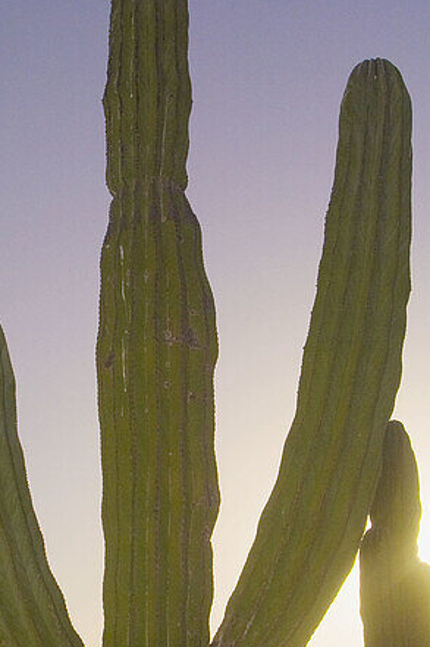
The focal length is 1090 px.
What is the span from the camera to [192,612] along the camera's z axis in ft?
16.2

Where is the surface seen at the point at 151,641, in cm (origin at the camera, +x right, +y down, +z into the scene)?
(-28, 145, 483)

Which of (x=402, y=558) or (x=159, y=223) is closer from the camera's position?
(x=159, y=223)

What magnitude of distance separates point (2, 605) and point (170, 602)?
883 mm

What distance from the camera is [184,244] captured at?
5355 mm

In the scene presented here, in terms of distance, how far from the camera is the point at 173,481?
5.01m

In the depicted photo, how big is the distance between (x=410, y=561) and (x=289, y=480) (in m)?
3.81

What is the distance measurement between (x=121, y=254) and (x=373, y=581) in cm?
443

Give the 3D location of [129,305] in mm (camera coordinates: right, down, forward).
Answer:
(-407, -80, 5219)

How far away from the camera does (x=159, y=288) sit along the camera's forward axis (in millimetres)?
5231

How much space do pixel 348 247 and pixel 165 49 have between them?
1354 mm

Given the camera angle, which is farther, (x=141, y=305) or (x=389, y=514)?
(x=389, y=514)

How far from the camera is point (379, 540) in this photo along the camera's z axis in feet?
28.7

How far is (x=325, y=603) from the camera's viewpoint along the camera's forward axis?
5159 millimetres

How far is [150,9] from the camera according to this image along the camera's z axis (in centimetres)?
574

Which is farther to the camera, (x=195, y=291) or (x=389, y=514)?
(x=389, y=514)

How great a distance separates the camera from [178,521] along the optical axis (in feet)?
16.3

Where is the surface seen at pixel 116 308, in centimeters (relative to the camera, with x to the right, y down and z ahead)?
(-47, -7, 526)

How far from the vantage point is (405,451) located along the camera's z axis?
9.07 meters

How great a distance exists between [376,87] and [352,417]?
5.85ft

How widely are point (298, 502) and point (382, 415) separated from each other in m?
0.64
